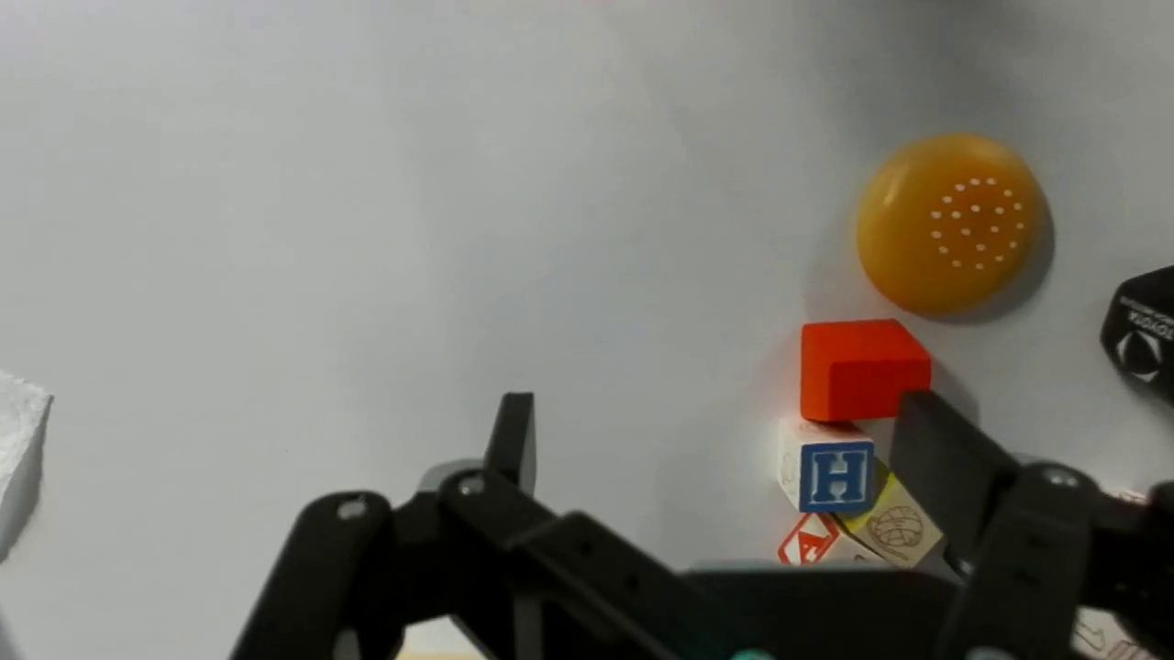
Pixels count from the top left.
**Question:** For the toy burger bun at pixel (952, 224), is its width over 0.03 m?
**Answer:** Yes.

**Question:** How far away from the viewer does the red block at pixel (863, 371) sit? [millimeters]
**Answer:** Around 246 mm.

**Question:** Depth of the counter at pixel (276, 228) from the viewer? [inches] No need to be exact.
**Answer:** Around 10 in.

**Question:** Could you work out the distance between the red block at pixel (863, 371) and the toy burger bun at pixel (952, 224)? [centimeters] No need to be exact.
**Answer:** Around 6 cm.

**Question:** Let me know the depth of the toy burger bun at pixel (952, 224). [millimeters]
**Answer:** Around 249 mm.

